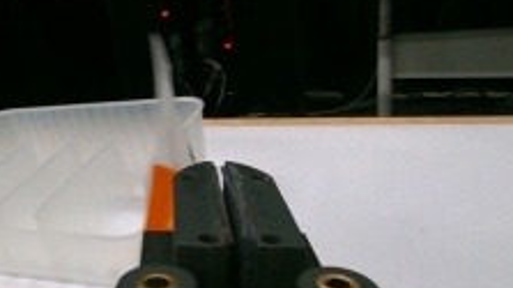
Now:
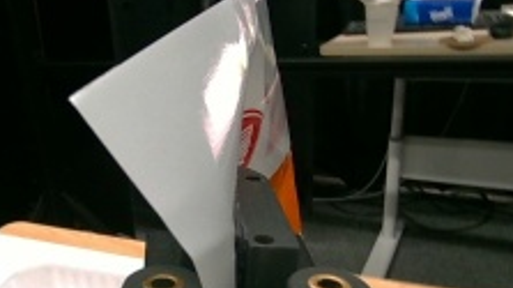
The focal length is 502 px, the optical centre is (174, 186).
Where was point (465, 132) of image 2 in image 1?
[457, 25]
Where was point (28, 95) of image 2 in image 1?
[16, 27]
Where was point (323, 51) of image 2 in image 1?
out of view
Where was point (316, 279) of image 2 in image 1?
on the gripper
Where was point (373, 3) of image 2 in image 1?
out of view
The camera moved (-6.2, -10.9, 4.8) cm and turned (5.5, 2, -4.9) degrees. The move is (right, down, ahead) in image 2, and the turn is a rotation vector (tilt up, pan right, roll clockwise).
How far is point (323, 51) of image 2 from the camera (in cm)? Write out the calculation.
Same point in image 1: out of view, so can't triangulate
Depth ≈ 119.7 cm
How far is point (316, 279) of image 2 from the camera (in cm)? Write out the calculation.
Same point in image 1: it moves with the camera, so can't triangulate
Depth ≈ 7.2 cm
